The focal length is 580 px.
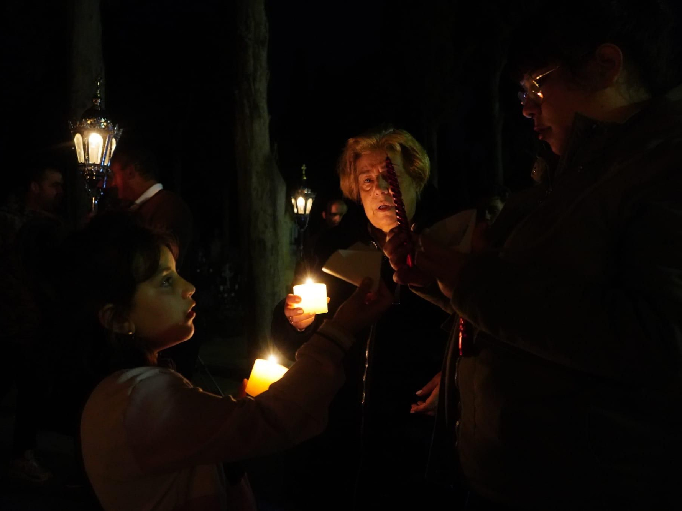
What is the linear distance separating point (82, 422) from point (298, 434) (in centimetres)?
59

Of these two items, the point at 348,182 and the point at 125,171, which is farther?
the point at 125,171

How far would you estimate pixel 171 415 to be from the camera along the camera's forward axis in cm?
150

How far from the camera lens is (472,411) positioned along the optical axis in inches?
59.0

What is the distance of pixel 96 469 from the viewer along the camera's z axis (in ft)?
5.05

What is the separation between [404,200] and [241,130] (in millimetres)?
4470

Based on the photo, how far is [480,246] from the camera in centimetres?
176

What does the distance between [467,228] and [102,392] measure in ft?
3.81

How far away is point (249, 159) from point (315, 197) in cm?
1177

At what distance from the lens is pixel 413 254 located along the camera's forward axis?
1.66 m

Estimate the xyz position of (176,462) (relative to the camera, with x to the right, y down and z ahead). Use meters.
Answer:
(-0.42, 0.53, 1.50)

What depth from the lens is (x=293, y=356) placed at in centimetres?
293

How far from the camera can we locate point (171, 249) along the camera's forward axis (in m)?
1.96

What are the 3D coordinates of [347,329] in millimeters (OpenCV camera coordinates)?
(19, 221, 1726)

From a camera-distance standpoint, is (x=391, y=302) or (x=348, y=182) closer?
(x=391, y=302)

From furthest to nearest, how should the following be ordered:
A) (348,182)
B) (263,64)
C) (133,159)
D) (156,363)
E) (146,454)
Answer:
(263,64) → (133,159) → (348,182) → (156,363) → (146,454)

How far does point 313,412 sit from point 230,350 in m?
10.1

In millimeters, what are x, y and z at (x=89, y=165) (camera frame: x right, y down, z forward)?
(-2120, -761, 4937)

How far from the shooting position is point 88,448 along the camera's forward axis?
1.55 metres

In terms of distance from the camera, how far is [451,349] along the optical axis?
171 cm

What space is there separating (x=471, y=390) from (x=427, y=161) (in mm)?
1668

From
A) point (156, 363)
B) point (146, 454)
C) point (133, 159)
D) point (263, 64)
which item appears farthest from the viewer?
point (263, 64)

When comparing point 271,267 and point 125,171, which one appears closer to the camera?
point 125,171
